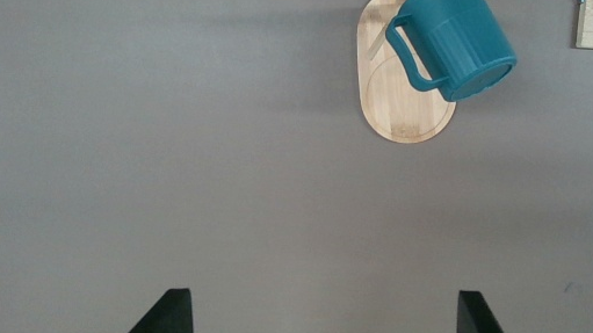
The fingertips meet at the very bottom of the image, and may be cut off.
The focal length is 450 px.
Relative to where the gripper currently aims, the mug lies 10 centimetres to the right and 14 centimetres up.
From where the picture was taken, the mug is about 39 centimetres away.
